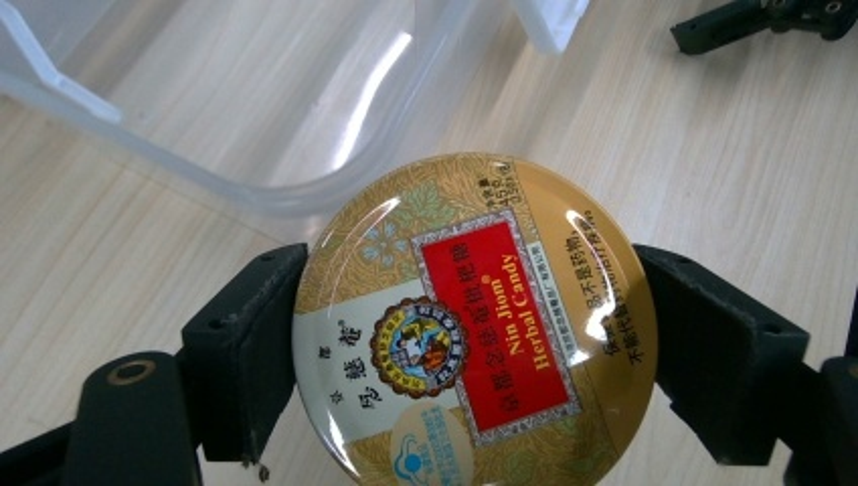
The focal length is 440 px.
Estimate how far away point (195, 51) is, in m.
0.25
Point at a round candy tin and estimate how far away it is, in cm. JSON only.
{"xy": [478, 339], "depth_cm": 7.9}
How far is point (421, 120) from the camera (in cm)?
24.2
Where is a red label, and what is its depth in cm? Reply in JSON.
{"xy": [474, 266], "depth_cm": 8.0}
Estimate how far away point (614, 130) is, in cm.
24.6
